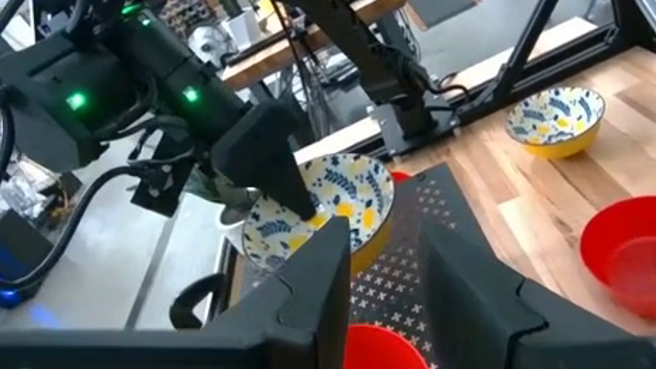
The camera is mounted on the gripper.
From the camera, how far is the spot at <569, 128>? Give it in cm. 60.3 cm
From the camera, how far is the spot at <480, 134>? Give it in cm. 71.1 cm
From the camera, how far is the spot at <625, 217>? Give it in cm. 44.3 cm
